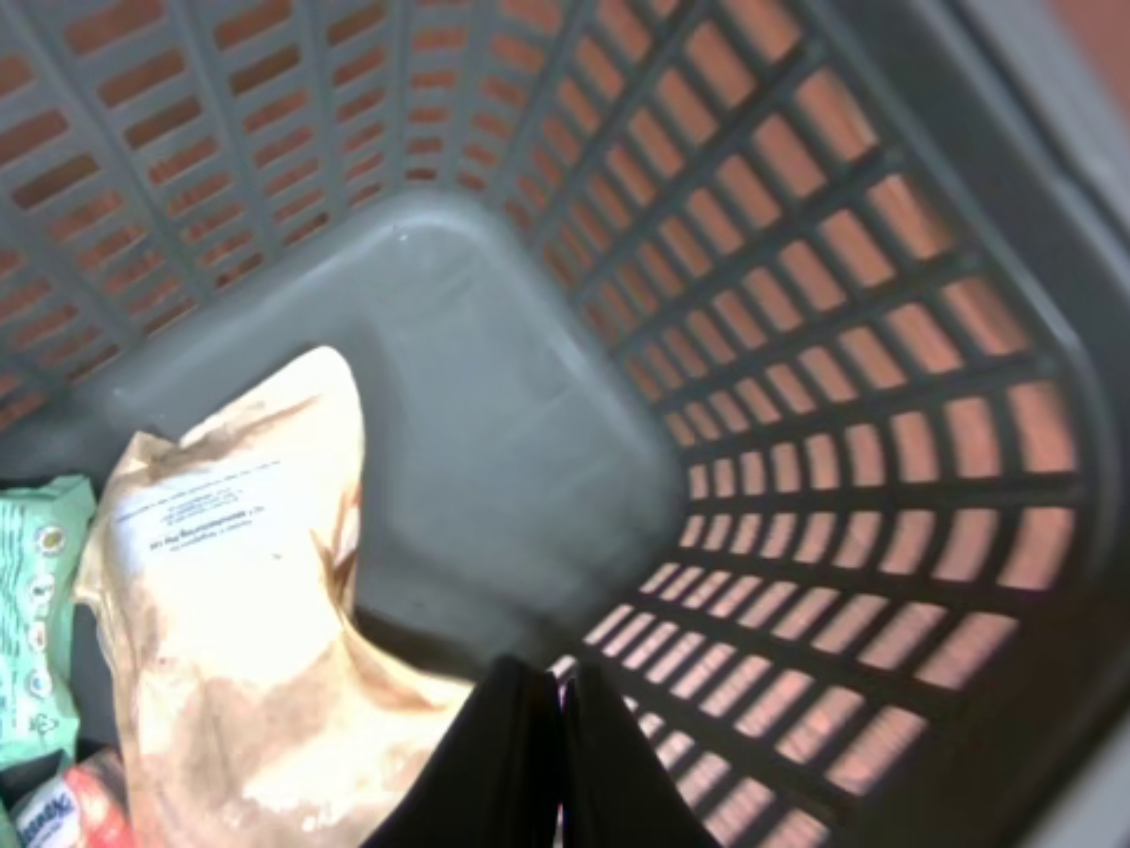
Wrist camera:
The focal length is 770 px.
Query: is the white label at x=196, y=519 down or up from the bag at x=286, y=726 in the frame
Result: up
Query: Is the white label at x=196, y=519 too wide to fit between gripper fingers that open to 10 mm? Write 1 for yes and 0 for no.
Result: 1
